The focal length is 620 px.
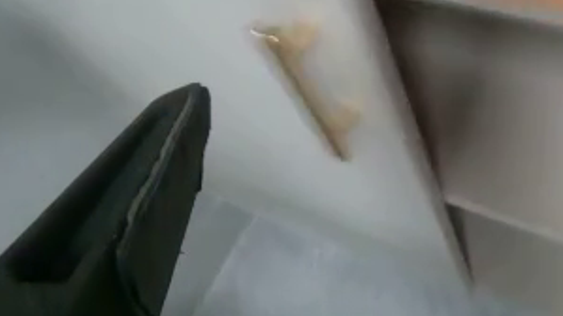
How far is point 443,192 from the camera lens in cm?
58.9

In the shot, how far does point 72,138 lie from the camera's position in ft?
2.406

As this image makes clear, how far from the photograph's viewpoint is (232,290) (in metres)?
1.110

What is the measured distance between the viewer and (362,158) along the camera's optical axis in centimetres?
49.7

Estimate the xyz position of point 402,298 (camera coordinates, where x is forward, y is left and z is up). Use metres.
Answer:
(0.983, -0.196, -0.225)

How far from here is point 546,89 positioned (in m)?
0.601

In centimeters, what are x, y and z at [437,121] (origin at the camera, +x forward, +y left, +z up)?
(62.8, -16.5, 3.7)

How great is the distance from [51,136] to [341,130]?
40.0 cm

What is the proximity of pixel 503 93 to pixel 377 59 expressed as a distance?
1.074 ft

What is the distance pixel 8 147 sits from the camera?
26.83 inches

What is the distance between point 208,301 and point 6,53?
0.570 metres

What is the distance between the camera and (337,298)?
1030mm

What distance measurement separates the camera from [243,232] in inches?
43.35

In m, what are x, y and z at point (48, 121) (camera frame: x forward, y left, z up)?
(0.704, 0.237, 0.040)

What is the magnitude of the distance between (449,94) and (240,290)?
0.604 meters

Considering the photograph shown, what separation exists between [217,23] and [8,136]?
1.219 ft

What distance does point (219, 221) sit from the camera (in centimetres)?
102.4
